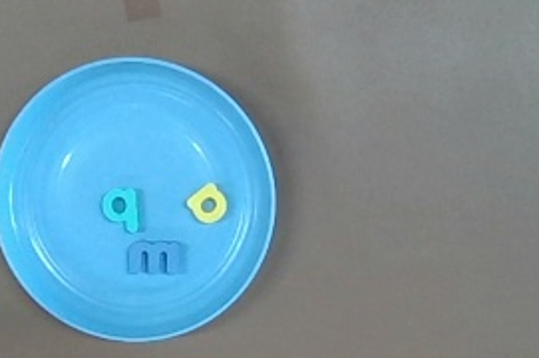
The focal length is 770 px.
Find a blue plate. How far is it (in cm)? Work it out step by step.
Position in the image: (132, 172)
Edge pixels: (134, 58), (134, 341)
Apparent size = 341 − 58 = 283 px
True size ≈ 19.8 cm
Depth = focal length × true size ÷ apparent size = 770 × 19.8 ÷ 283 = 53.9 cm
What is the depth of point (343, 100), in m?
0.545
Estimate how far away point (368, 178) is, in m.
0.553
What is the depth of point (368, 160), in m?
0.551
